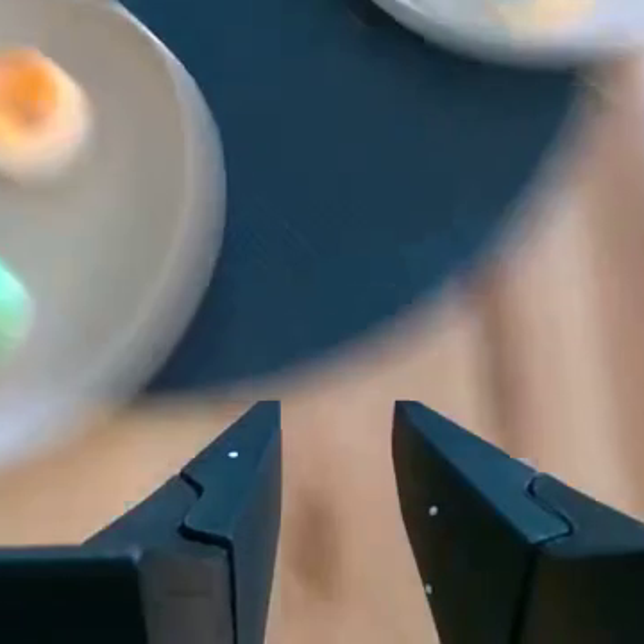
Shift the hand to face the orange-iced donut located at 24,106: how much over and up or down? 10.9 centimetres left and 5.6 centimetres up, then it's aligned.
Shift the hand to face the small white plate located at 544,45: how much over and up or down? 8.9 centimetres right and 7.9 centimetres up, then it's aligned.
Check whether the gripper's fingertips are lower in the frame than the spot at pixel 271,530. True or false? False.
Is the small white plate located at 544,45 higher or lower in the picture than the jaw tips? In the picture, the small white plate located at 544,45 appears higher than the jaw tips.
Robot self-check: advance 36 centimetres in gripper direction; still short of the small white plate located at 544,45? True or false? False
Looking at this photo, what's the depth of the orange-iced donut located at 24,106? About 21.3 centimetres from the camera.
